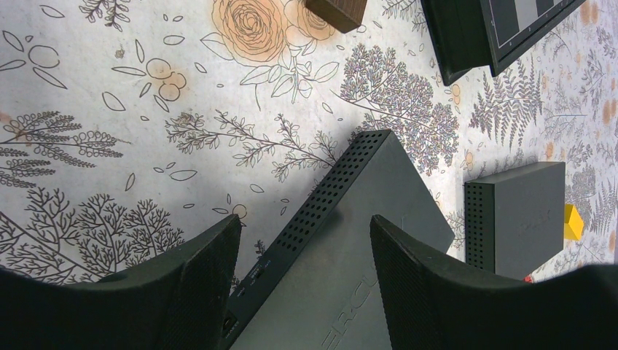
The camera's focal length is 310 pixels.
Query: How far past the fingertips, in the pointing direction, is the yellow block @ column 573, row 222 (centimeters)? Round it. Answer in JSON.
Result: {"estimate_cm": 11}
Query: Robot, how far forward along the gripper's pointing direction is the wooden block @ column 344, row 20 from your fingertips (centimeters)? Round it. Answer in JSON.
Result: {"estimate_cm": 9}
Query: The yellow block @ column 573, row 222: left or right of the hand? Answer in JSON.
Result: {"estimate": "right"}
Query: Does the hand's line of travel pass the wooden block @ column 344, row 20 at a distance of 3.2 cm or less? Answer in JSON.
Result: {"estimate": false}
